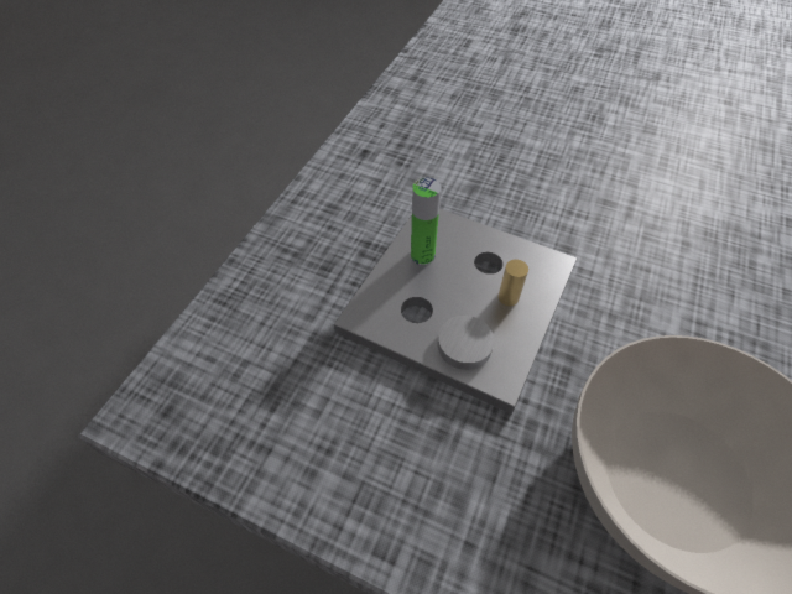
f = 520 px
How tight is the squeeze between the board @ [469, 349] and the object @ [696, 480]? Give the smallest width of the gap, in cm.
3
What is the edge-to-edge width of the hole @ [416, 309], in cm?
2
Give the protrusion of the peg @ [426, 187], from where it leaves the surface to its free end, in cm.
6
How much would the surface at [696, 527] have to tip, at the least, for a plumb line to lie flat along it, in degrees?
90
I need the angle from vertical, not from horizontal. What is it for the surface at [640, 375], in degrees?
40
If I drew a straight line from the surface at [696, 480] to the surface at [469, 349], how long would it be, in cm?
14
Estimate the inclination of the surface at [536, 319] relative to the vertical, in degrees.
90
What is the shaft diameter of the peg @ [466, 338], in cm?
3
